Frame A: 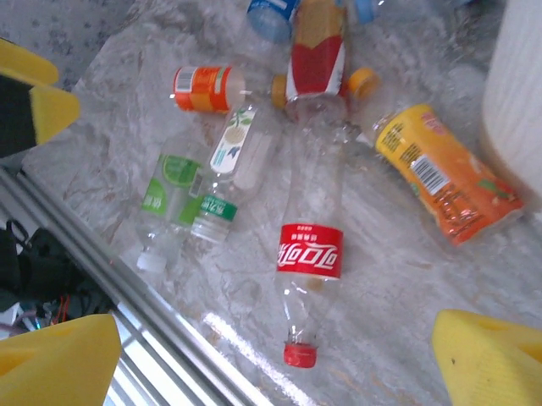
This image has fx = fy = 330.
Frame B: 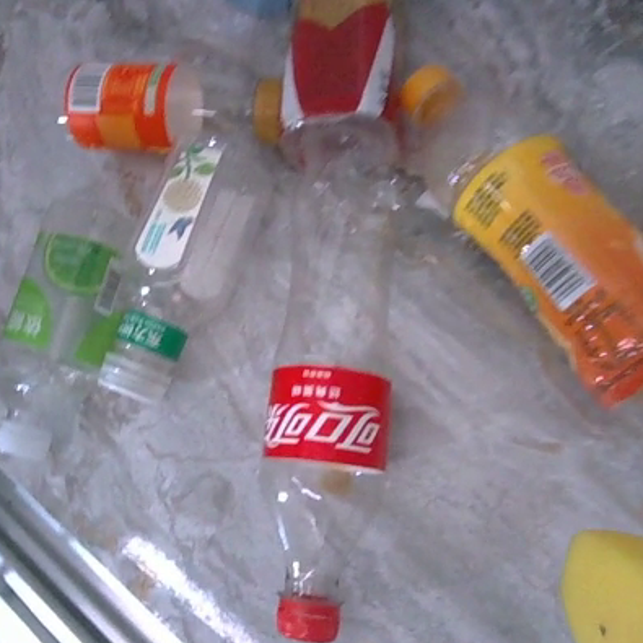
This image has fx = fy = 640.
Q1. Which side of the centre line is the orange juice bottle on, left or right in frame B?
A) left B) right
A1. B) right

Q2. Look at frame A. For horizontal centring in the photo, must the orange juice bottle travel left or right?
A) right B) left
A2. B) left

